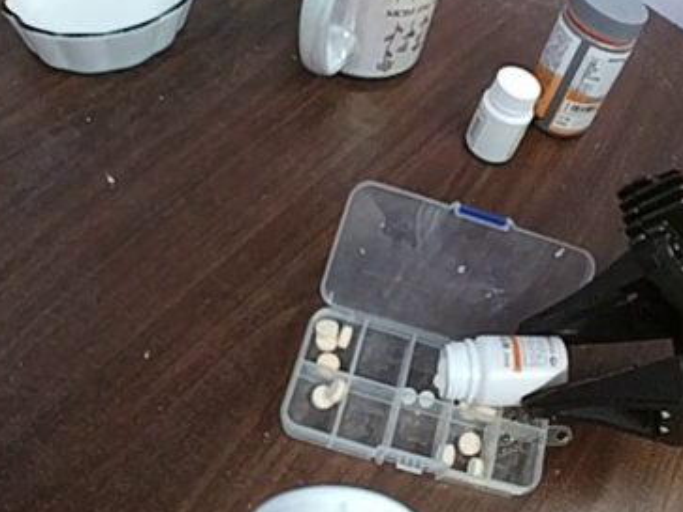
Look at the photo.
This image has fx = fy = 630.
Question: Which lies at the greater depth: the white bowl or the white bottle at x=503, y=115?
Answer: The white bowl

Question: Before I do anything, I need to know how wide the white bottle at x=503, y=115 is. Roughly is fine.
Answer: 3 cm

Question: How far is the grey cap from me, looking through this camera? Roughly is fine.
Answer: 34 cm

